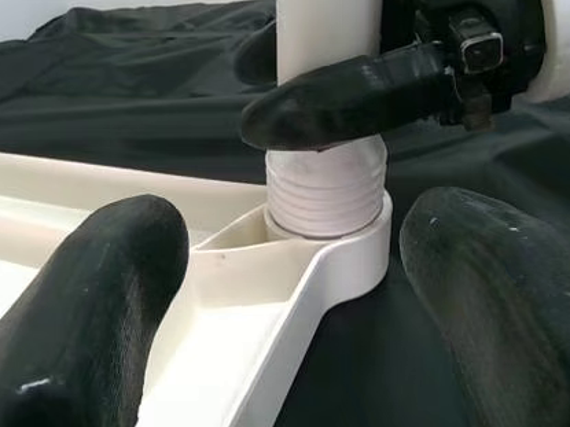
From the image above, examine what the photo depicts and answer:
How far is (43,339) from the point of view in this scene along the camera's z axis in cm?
6.0

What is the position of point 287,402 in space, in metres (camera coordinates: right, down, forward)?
(0.001, 0.078, 0.233)

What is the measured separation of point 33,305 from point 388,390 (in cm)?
19.4

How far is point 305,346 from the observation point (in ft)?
0.79

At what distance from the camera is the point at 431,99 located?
0.614 ft

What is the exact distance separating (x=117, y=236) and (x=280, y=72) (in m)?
0.15

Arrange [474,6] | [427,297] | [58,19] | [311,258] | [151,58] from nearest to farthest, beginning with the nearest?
1. [427,297]
2. [474,6]
3. [311,258]
4. [151,58]
5. [58,19]

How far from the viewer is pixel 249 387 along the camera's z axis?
19.2 centimetres

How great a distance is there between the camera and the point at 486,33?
0.17 m

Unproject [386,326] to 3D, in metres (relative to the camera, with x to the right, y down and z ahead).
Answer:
(0.046, 0.051, 0.260)

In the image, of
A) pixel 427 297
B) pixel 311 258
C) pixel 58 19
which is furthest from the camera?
pixel 58 19

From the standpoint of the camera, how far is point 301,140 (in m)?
0.20

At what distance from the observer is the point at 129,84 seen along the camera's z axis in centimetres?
52.3

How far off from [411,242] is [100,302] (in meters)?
0.06

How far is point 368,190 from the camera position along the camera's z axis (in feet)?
0.80

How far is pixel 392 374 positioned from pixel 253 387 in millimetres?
73

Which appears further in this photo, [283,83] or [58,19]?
[58,19]

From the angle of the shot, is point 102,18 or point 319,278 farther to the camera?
point 102,18

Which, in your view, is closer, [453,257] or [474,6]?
[453,257]

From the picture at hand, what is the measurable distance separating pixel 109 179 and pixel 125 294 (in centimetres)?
25.1

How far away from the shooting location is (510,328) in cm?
7.0

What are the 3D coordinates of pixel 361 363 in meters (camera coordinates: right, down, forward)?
(0.033, 0.064, 0.246)

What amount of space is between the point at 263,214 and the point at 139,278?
0.19 metres
